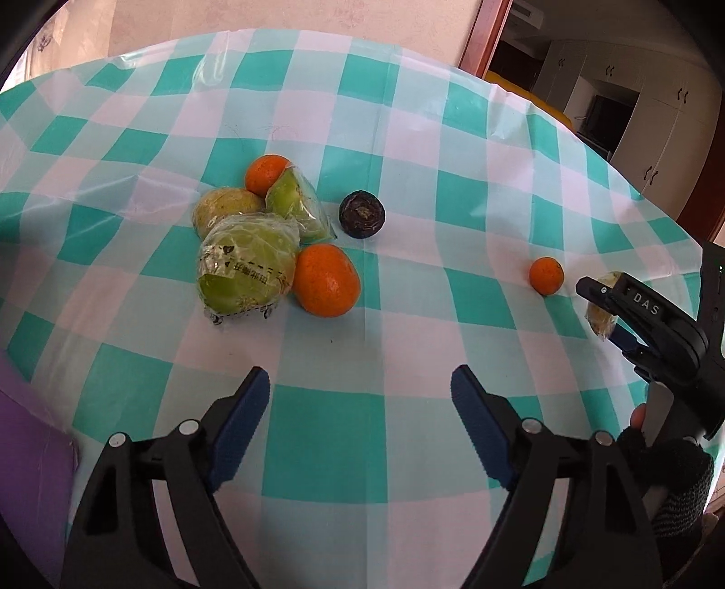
Which of the dark round fruit near 361,211 or the small orange near 326,285 could the wrist camera touch with a longer straight move? Answer: the dark round fruit
Suppose the small orange near 326,285 and the dark round fruit near 361,211 traded spots. Would the small orange near 326,285 then be nearer the camera than the dark round fruit near 361,211? Answer: no
